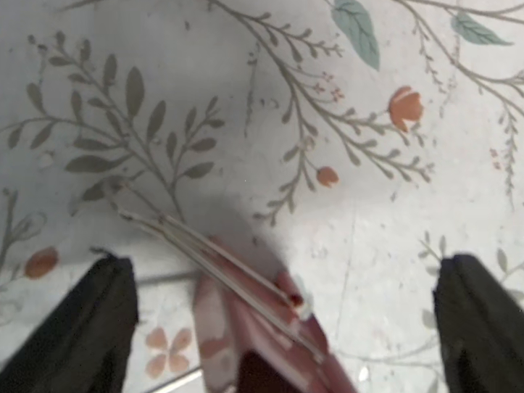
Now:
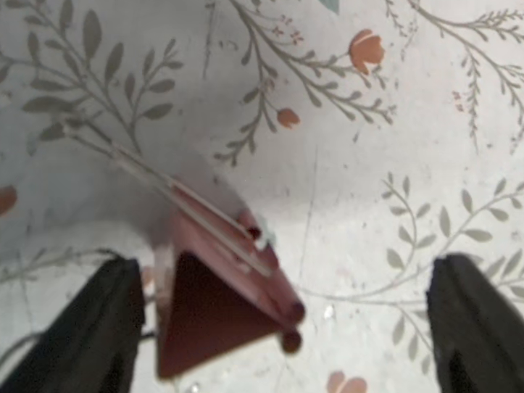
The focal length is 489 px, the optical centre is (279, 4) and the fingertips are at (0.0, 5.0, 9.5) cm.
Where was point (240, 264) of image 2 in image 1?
[280, 336]
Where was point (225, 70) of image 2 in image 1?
[265, 128]
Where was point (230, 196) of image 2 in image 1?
[269, 257]
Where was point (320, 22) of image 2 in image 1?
[361, 79]
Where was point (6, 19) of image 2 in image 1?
[50, 77]
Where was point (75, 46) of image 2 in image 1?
[118, 104]
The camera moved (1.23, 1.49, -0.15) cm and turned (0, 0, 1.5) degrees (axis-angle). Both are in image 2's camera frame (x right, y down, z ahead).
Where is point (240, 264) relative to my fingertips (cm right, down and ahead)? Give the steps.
In image 1: (280, 336)
Lens distortion: small
Without the rotation = (280, 336) rotated by (0, 0, -1.5) degrees = (289, 336)
Shift in y = 336 - 264 = 72 px
Pixels from centre = 336 - 4 = 332 px
Depth = (focal length × move down - pixels from centre × move ahead) / shift = (489 × 1.49 - 332 × (-0.15)) / 72 = (728.61 - (-49.8)) / 72 = 778.41 / 72 = 10.8 cm
Right of the camera ≈ -0.9 cm
Down from the camera ≈ 5.4 cm
From the fingertips = (right, down, depth) - fingertips = (-0.9, 5.4, 10.8) - (0.0, 5.0, 9.5) = (-0.9, 0.4, 1.3) cm
Between the fingers? maybe
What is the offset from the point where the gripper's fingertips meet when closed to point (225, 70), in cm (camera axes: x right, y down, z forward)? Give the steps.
In image 1: (265, 128)
Lens distortion: small
Without the rotation = (265, 128) rotated by (0, 0, -1.5) degrees = (268, 128)
Shift in y = 128 - 70 = 58 px
Pixels from centre = 128 - 4 = 124 px
Depth = (focal length × move down - pixels from centre × move ahead) / shift = (489 × 1.49 - 124 × (-0.15)) / 58 = (728.61 - (-18.6)) / 58 = 747.21 / 58 = 12.9 cm
Right of the camera = (x - centre x) × depth / focal length = (225 - 279) × 12.9 / 489 = -1.4 cm
Down from the camera = (y - centre y) × depth / focal length = (70 - 4) × 12.9 / 489 = 1.7 cm
From the fingertips = (right, down, depth) - fingertips = (-1.4, 1.7, 12.9) - (0.0, 5.0, 9.5) = (-1.4, -3.3, 3.4) cm
Between the fingers? no
